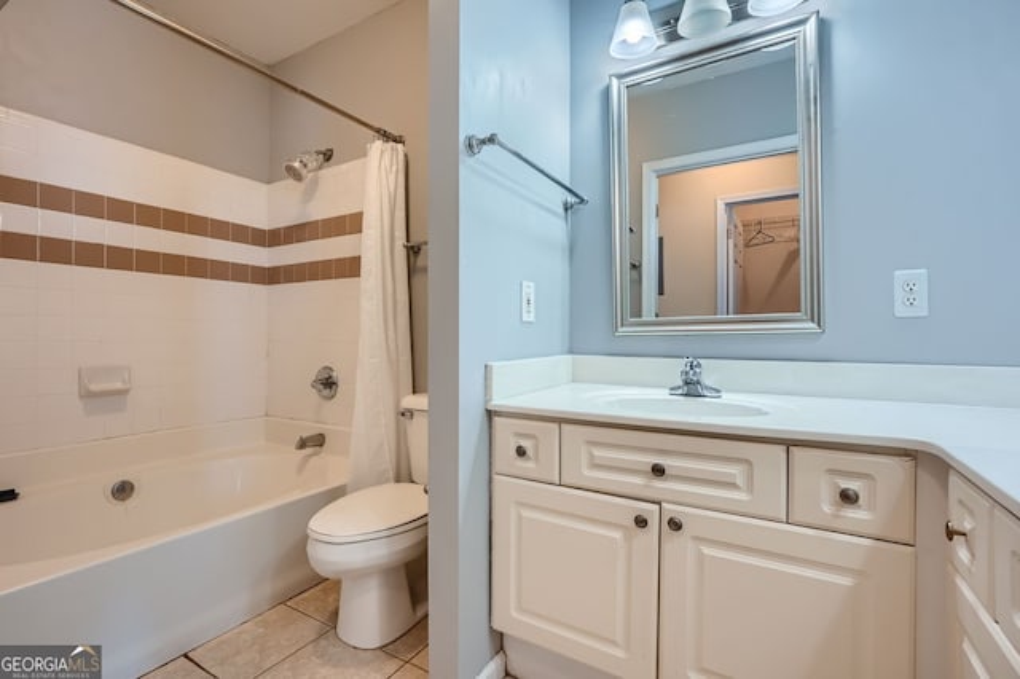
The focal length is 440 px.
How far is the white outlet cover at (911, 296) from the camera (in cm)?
120.5
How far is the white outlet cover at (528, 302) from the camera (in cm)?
142.8
